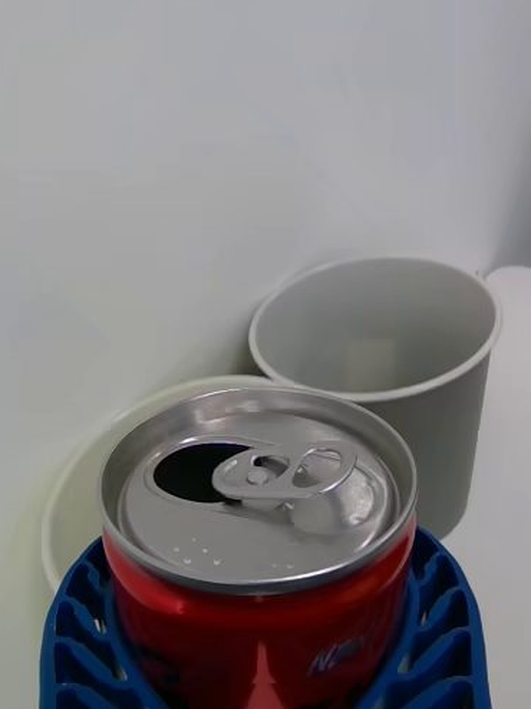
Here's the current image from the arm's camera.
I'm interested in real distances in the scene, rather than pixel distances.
Input: How far is the spot at (428, 445) located from the spot at (352, 228)?
Output: Somewhere around 25 cm.
Input: Could you tell me how far apart the spot at (53, 210) and the spot at (187, 95) really are?
Output: About 13 cm.
Input: Verify: the spot at (352, 228) has smaller depth from the camera than the spot at (53, 210).
Output: no
Input: Given the spot at (187, 95) and the spot at (405, 144), return the one farther from the camera.
Output: The spot at (405, 144) is more distant.
Input: How far is the spot at (405, 144) located from the spot at (167, 266)?
Output: That's roughly 32 cm.
